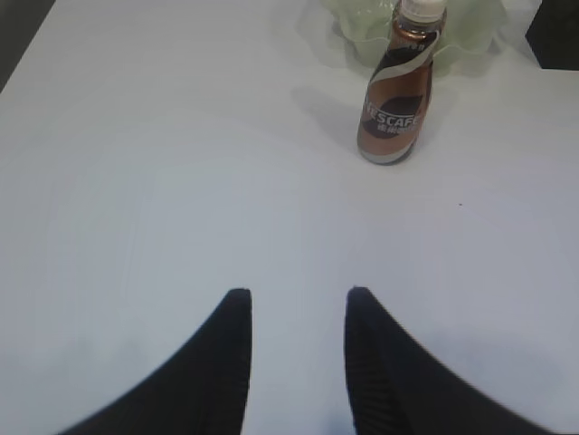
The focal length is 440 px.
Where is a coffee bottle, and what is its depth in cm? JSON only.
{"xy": [396, 101], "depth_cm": 38.1}
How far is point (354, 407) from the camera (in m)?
0.108
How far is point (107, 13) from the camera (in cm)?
59.3
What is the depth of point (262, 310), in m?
0.350
